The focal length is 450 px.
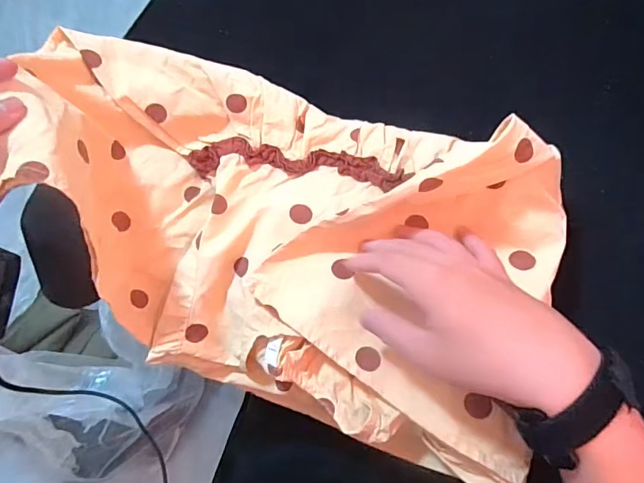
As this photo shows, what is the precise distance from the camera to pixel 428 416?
0.32 m

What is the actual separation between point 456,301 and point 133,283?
295 mm

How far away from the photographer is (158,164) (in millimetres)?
434

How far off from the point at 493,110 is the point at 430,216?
0.46 m

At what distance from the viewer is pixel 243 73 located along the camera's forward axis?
0.43 meters

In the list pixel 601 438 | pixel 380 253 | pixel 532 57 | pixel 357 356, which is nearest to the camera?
pixel 601 438

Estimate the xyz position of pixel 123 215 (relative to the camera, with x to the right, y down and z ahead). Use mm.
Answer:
(-183, -25, 420)

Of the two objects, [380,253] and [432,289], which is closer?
[432,289]

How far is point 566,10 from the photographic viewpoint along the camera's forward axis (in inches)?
24.62

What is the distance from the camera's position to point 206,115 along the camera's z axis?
1.410 feet

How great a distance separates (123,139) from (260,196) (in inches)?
5.77

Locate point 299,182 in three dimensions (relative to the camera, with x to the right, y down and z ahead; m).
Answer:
(-0.019, -0.053, 0.406)

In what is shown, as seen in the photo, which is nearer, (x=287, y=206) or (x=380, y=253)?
(x=380, y=253)

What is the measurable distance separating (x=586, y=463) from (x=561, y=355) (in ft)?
0.18

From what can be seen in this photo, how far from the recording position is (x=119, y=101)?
1.337ft

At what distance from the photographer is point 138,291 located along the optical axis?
0.42 meters

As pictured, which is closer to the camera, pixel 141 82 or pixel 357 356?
pixel 357 356

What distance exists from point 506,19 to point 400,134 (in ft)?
1.35

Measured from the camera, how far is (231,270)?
0.40 m

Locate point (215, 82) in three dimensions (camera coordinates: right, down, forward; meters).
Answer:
(-0.098, -0.147, 0.413)

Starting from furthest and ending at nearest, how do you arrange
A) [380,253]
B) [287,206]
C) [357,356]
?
[287,206], [357,356], [380,253]

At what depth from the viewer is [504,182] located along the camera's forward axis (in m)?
0.34

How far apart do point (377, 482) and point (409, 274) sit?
0.918ft
